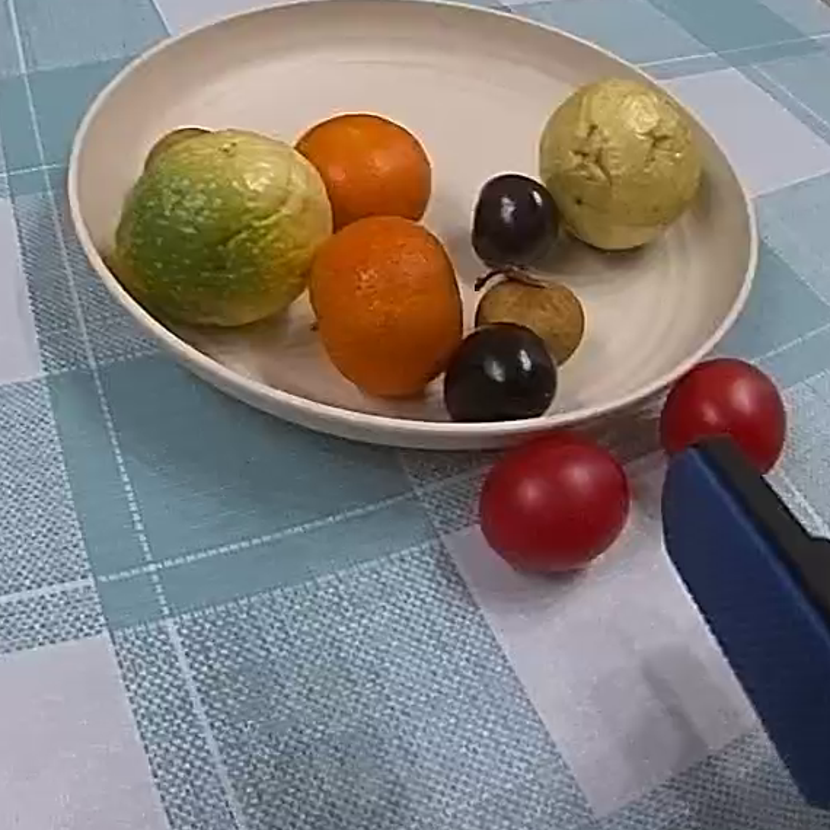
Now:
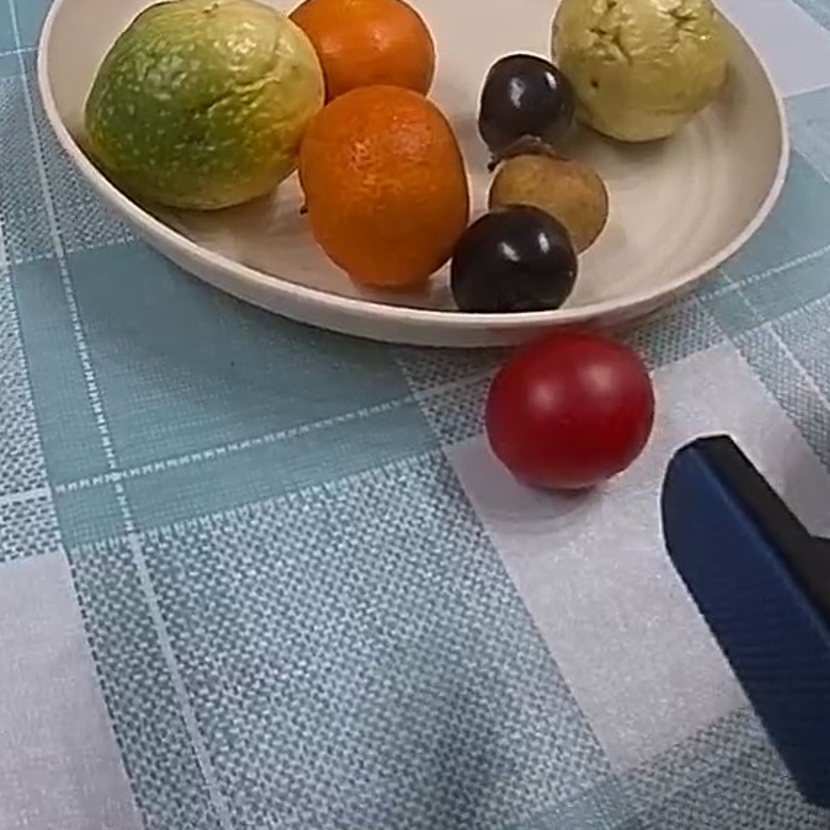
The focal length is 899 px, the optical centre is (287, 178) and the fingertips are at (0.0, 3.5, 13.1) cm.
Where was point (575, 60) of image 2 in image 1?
[561, 179]
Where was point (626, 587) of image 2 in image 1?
[605, 657]
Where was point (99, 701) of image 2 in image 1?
[143, 763]
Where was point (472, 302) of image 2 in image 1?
[464, 411]
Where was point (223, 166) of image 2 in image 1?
[242, 291]
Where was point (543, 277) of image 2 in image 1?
[526, 395]
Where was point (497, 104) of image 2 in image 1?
[489, 220]
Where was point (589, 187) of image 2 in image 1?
[563, 316]
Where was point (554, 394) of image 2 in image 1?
[539, 490]
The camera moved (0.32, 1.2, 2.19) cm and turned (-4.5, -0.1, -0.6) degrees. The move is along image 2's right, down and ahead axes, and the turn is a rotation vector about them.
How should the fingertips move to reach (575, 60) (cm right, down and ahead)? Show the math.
In image 1: (561, 179)
Lens distortion: too large to triangulate
Depth: about 21.6 cm
Right of the camera: about 7.2 cm
Down from the camera: about -3.0 cm
Offset = (right, down, depth) - fingertips = (7.2, -3.0, 21.6) - (0.0, 3.5, 13.1) = (7.2, -6.5, 8.5) cm
Between the fingers? no
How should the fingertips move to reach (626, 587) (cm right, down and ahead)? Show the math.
In image 1: (605, 657)
Lens distortion: too large to triangulate
Depth: about 14.4 cm
Right of the camera: about 6.2 cm
Down from the camera: about 7.5 cm
Offset = (right, down, depth) - fingertips = (6.2, 7.5, 14.4) - (0.0, 3.5, 13.1) = (6.2, 4.0, 1.3) cm
Between the fingers? no
